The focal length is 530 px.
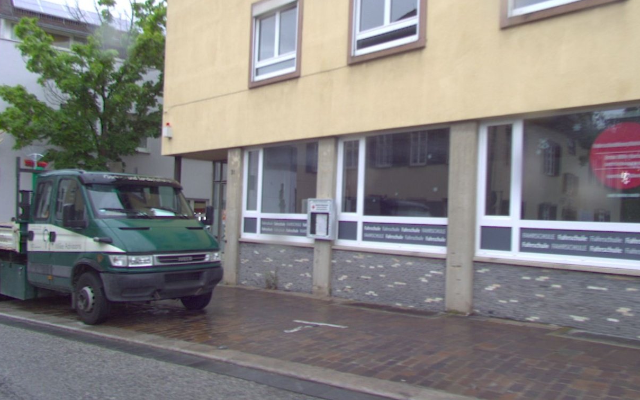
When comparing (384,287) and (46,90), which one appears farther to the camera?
(46,90)

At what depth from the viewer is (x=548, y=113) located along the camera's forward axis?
7519mm

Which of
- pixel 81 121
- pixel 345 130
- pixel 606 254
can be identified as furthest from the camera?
pixel 81 121

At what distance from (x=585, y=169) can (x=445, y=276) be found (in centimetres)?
677

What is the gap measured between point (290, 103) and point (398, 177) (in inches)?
267

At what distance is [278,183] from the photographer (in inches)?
529

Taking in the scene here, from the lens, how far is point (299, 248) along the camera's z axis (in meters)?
11.0

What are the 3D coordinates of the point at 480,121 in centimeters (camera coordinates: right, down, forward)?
(252, -120, 823)

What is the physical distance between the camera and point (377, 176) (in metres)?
16.3

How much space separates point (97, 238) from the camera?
23.9 feet

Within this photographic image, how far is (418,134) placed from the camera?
36.0ft

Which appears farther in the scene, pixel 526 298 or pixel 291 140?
pixel 291 140

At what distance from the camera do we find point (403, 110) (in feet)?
29.8

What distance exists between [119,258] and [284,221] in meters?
4.66

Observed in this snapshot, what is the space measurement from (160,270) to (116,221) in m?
0.99

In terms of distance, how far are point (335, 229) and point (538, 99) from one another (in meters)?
4.46

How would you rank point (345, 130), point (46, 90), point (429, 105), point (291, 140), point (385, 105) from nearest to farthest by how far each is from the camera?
point (429, 105)
point (385, 105)
point (345, 130)
point (291, 140)
point (46, 90)

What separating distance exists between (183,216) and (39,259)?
235 centimetres

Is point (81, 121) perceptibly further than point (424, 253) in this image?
Yes

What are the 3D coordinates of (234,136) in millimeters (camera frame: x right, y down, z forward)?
(-2009, -1454, 12591)

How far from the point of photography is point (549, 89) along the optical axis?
727 centimetres

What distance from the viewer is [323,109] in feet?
34.4

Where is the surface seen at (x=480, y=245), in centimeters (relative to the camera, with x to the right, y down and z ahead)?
(251, 69, 817)
